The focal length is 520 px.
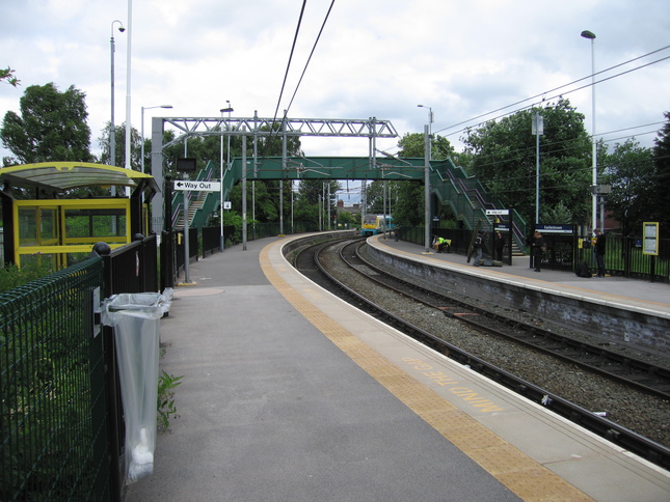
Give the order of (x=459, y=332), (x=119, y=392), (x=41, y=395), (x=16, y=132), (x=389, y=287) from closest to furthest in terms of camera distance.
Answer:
(x=41, y=395) → (x=119, y=392) → (x=459, y=332) → (x=389, y=287) → (x=16, y=132)

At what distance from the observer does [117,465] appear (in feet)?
10.9

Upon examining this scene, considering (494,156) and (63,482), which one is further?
(494,156)

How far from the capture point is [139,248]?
5.46 meters

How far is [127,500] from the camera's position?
11.9 feet

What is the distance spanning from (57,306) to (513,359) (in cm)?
862

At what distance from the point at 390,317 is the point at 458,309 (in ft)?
8.99

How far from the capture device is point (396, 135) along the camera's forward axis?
89.4 ft

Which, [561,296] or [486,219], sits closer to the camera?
[561,296]

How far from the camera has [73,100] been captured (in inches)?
1799

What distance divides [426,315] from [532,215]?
8349mm

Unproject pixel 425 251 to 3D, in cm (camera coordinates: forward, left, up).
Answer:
(3059, -528, -3)

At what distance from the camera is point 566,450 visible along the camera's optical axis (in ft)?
14.4

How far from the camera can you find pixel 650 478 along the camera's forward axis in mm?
3930

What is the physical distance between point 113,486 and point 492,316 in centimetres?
1160

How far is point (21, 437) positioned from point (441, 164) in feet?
116

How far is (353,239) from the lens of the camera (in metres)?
61.8

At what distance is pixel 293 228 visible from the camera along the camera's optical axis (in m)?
62.6

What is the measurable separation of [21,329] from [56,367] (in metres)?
0.55

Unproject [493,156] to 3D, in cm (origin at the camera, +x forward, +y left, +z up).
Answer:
(3466, -1051, 629)

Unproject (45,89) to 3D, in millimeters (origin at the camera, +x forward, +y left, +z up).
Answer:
(44625, 24690, 13761)

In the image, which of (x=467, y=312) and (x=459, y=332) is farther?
(x=467, y=312)

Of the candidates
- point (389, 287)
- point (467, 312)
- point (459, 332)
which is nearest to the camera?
point (459, 332)
